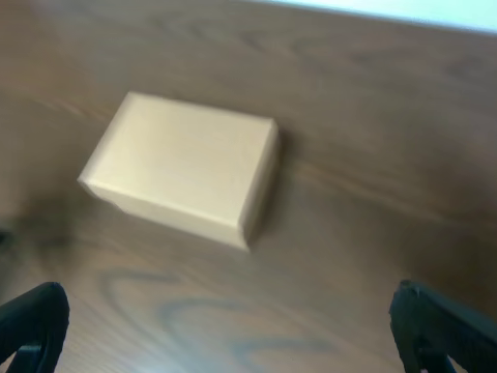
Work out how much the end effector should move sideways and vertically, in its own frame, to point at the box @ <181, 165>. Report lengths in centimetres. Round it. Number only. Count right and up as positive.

(-5, -7)

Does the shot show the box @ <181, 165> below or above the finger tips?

above

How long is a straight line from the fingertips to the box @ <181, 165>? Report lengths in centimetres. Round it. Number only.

30

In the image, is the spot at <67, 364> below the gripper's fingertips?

yes

